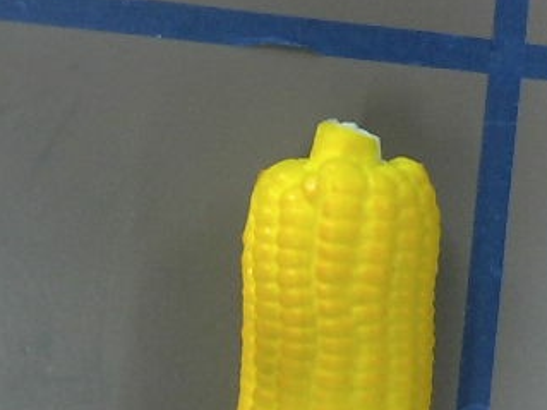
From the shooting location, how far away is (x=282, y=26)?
0.723ft

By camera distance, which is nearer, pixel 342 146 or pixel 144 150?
pixel 342 146

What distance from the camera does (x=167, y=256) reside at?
0.729 feet

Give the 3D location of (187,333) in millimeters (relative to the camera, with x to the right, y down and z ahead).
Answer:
(-24, 36, 224)

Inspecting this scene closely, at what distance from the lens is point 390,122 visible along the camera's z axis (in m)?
0.225

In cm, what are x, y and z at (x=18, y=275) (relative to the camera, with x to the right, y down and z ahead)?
(-7.0, 1.9, 21.9)

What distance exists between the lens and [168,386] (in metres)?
0.225

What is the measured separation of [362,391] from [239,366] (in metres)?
0.053

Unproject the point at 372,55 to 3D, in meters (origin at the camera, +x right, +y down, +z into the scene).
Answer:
(0.028, -0.042, 0.223)

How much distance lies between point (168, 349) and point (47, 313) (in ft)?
0.114

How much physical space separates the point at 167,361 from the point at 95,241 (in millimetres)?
39

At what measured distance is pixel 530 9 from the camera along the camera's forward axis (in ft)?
0.740

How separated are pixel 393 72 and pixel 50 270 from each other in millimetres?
110

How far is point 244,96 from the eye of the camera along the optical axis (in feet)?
0.725

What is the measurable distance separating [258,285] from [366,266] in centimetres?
2.6

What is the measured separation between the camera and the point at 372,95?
0.224 meters

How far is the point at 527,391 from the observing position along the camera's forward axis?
0.768 ft

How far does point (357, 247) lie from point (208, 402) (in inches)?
3.04

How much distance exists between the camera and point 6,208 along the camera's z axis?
0.217 metres

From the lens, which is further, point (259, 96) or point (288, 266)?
point (259, 96)

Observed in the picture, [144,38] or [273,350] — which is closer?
[273,350]
